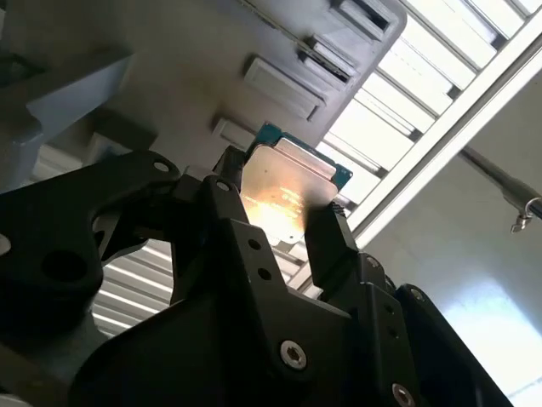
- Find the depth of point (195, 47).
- approximately 0.221 meters
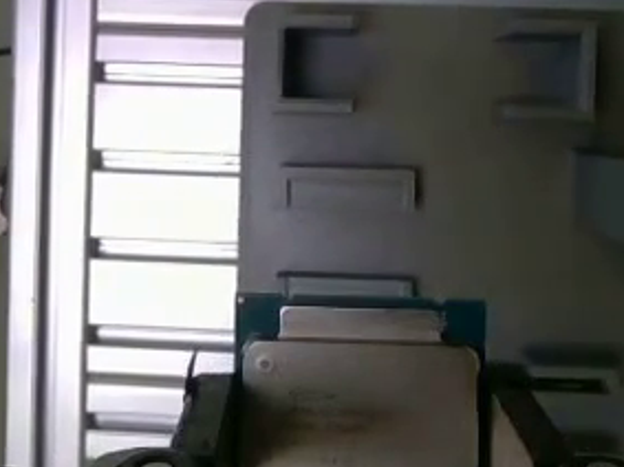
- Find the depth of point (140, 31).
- approximately 0.380 meters
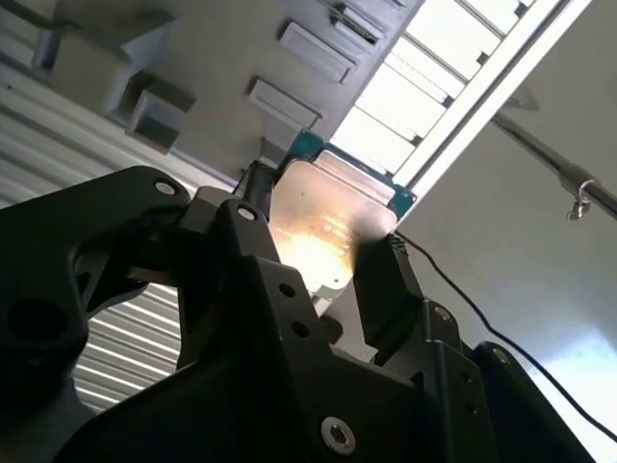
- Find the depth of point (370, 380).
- approximately 0.083 meters
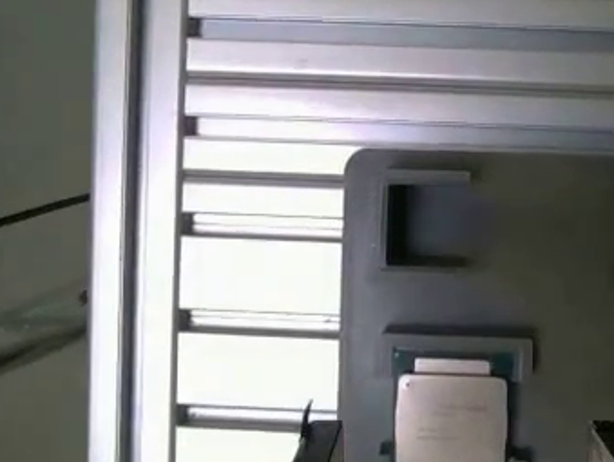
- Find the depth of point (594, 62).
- approximately 0.273 meters
